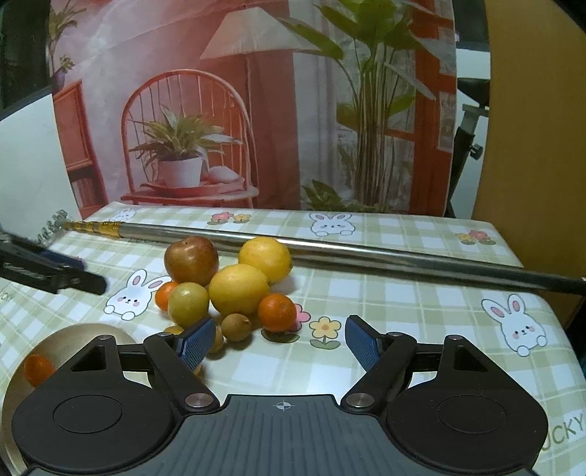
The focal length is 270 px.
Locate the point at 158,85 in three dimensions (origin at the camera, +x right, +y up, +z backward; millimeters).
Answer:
(-323, 448, -566)

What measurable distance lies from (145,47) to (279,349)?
77.8 centimetres

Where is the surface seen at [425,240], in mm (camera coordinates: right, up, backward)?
(223, 25, -384)

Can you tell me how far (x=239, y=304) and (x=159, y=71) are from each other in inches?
26.00

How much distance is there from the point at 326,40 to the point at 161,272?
0.576 m

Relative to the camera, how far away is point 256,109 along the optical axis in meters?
0.583

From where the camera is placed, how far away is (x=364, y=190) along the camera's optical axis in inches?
25.54

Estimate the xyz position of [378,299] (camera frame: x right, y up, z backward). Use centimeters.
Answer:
(10.7, -4.8, -28.8)

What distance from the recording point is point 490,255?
1.097ft

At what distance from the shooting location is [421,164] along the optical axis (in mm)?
572

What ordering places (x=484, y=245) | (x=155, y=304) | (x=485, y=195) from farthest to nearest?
(x=485, y=195)
(x=484, y=245)
(x=155, y=304)

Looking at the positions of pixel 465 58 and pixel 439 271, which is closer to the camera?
pixel 439 271

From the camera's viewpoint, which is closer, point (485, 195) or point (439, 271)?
point (439, 271)

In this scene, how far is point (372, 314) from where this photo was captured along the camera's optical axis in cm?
27.1

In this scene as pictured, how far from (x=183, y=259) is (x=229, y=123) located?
45.7 centimetres

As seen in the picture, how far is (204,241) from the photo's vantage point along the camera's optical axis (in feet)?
1.035

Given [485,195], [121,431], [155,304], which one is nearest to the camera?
[121,431]

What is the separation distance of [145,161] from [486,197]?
869 millimetres

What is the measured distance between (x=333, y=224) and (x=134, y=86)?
0.653 meters

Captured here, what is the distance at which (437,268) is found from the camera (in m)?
0.295

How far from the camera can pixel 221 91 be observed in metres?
0.566

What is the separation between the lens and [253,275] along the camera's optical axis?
26.9 centimetres

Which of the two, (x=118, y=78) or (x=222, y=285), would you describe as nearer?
(x=222, y=285)
